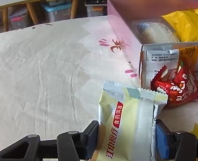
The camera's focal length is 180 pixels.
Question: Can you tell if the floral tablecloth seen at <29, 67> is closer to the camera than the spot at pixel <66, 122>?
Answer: Nope

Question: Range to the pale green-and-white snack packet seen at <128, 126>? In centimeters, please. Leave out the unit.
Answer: 11.9

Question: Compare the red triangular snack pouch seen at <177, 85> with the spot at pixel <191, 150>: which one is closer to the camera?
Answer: spot at pixel <191, 150>

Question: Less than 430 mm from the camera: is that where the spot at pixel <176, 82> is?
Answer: Yep

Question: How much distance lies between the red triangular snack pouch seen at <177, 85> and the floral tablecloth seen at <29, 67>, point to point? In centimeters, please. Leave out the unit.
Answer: 19.5

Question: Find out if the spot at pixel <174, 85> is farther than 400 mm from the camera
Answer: Nope

